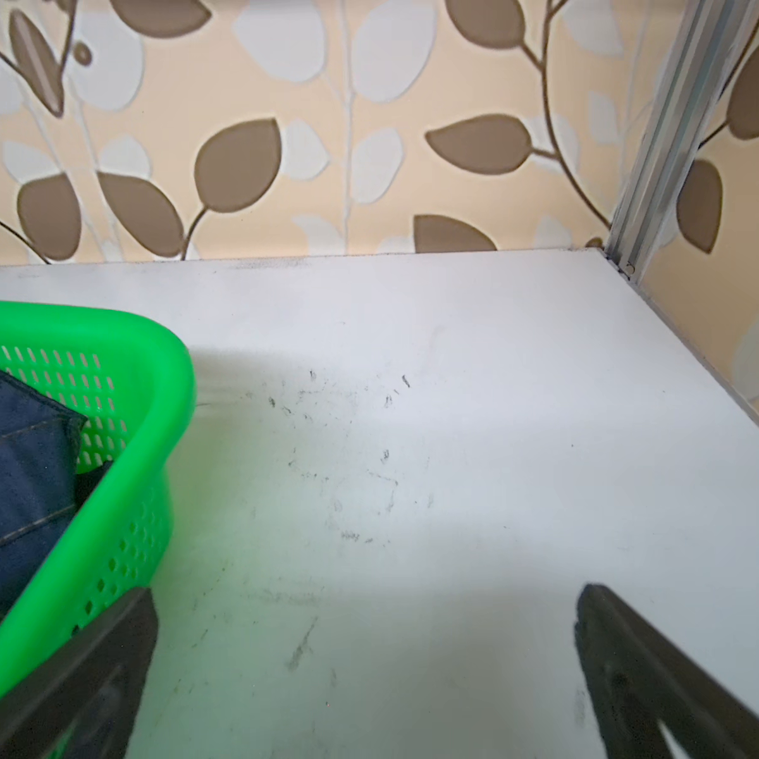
sensor-to-green plastic basket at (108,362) distance (centimetres) = 20.8
lateral move to align with the green plastic basket (centimetres; use signs: + is right) = -12.3
